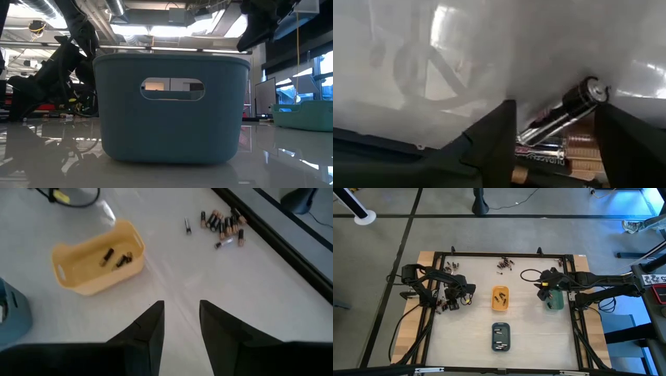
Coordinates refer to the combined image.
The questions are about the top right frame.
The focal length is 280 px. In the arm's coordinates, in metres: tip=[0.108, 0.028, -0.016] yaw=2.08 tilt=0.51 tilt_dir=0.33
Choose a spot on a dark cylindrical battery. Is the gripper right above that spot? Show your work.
Dark cylindrical battery: pixel (578, 100)
Going straight down, the gripper lands at: (549, 115)
Error right in the image ≈ 0.008 m
Error up in the image ≈ 0.015 m
Image right, in the arm's axes = (cos(yaw), sin(yaw)) = (cos(2.08), sin(2.08)) = (-0.487, 0.873)
Image up, in the arm's axes = (-sin(yaw), cos(yaw)) = (-0.873, -0.487)
Move = error right × image right + error up × image up = 0.008 × (-0.487, 0.873) + 0.015 × (-0.873, -0.487) = (-0.017, 0.000) m
Target = tip + move = (0.108, 0.028) + (-0.017, 0.000) = (0.091, 0.028) m
Distance to move = √((-0.017)² + 0.000²) = 0.017 m
Lined up (within 0.02 m)? 0.017 < 0.02, so yes
